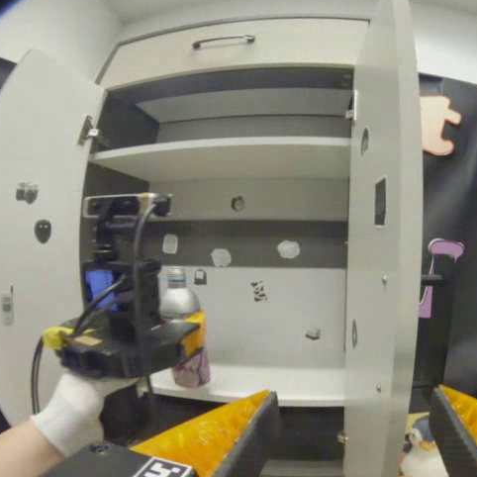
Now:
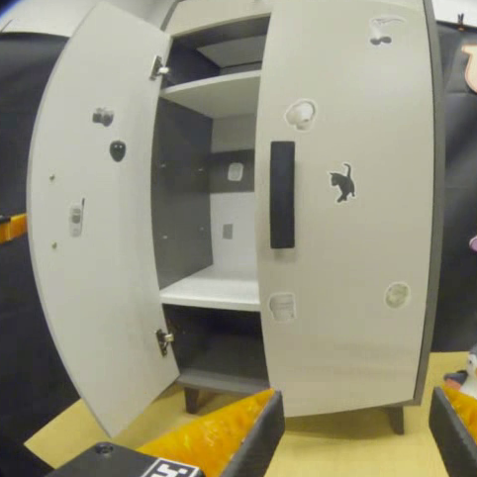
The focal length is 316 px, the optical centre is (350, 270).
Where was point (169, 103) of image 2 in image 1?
[100, 169]
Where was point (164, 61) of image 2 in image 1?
[95, 122]
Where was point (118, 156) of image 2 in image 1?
[43, 238]
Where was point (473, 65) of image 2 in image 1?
[420, 120]
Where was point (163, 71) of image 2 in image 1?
[93, 134]
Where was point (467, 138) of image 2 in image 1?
hidden
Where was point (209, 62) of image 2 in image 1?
[147, 117]
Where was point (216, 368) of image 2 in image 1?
hidden
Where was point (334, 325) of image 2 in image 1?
hidden
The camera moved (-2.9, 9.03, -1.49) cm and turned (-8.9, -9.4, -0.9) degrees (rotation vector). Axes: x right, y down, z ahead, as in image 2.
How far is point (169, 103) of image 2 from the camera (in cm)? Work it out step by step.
Match in image 1: (100, 169)
Lens distortion: too large to triangulate
Depth ≈ 45.6 cm
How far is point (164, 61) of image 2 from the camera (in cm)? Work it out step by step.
Match in image 1: (95, 122)
Lens distortion: too large to triangulate
Depth ≈ 38.3 cm
